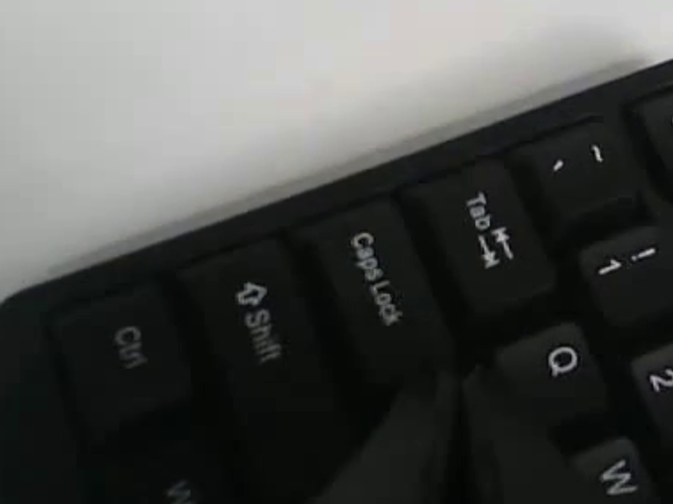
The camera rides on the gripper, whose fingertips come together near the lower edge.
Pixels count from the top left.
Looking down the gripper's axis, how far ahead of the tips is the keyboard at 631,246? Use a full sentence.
Depth-wise, along the approach, the keyboard at 631,246 lies in front of the fingers by 2.9 cm.
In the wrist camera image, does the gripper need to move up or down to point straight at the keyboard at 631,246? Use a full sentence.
In this camera frame, the fingers aim at the keyboard at 631,246 once they move up.
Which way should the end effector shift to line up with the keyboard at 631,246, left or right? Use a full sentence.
To line up with the keyboard at 631,246, the gripper must shift right.
